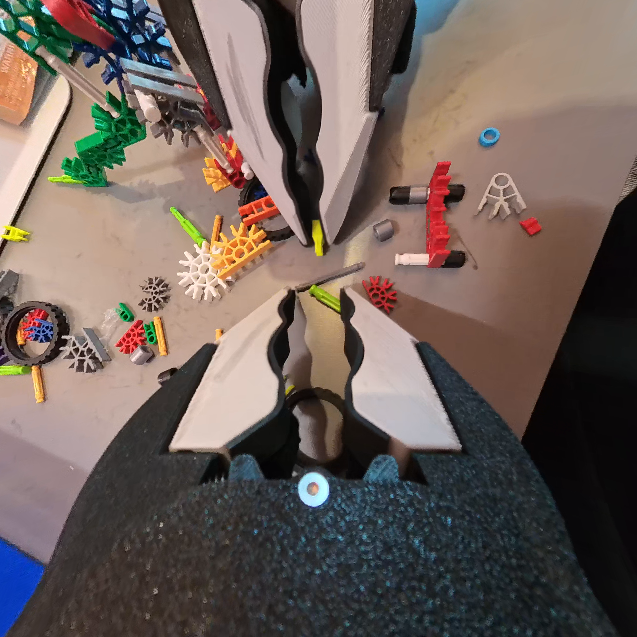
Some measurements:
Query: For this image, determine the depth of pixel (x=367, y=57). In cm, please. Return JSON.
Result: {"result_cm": 9.4}
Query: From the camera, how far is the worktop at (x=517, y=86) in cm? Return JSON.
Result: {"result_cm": 15.3}
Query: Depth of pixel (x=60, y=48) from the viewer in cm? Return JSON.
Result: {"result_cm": 11.2}
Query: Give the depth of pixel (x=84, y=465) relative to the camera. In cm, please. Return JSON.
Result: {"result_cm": 16.8}
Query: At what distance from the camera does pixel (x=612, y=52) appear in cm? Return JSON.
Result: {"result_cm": 14.6}
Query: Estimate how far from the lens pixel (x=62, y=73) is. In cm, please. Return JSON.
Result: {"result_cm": 11.6}
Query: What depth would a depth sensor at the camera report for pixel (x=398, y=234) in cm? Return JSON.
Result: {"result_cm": 15.3}
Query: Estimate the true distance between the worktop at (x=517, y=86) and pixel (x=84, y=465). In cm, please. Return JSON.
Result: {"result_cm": 34.4}
